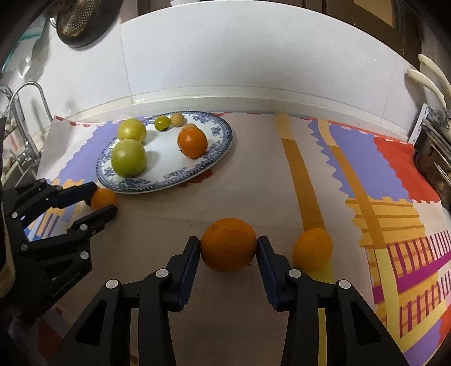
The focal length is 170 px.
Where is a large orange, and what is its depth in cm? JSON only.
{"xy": [228, 244], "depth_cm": 10.3}
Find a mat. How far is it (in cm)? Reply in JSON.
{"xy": [254, 183], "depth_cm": 19.5}
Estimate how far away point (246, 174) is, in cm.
20.5
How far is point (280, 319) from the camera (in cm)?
10.1
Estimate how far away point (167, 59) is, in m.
0.244
